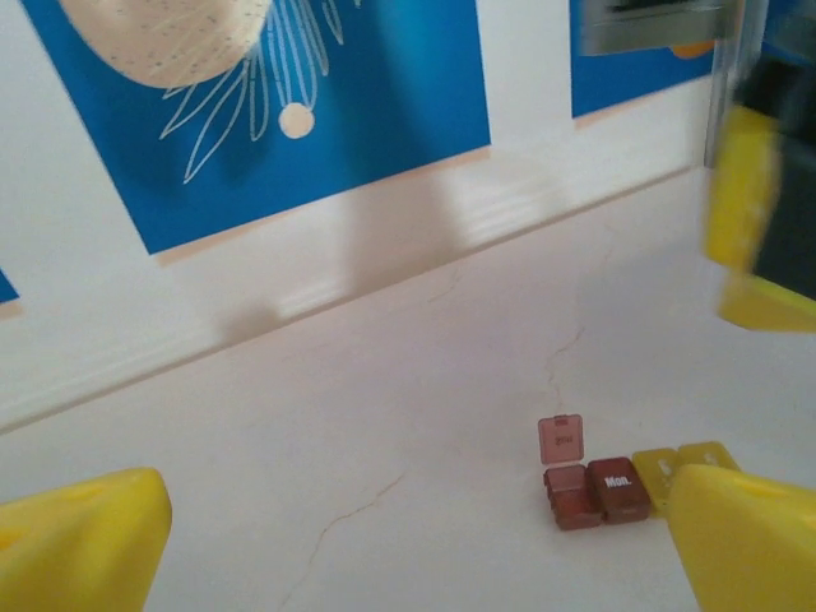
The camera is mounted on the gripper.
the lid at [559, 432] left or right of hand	Right.
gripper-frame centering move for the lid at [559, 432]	3.7 in right, 5.5 in down.
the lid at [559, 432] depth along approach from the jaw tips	7.3 in.
